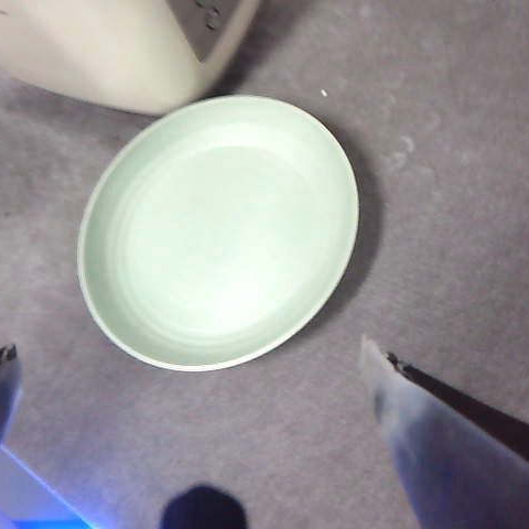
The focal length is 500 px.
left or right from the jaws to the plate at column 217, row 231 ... right
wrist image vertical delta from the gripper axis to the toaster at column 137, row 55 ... 8.1 cm up
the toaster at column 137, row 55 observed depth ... 33.1 cm
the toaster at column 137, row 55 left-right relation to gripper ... left
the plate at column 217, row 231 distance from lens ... 35.2 cm
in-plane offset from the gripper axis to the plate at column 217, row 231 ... 1.6 cm right and 3.4 cm down
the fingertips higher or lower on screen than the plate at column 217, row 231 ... lower
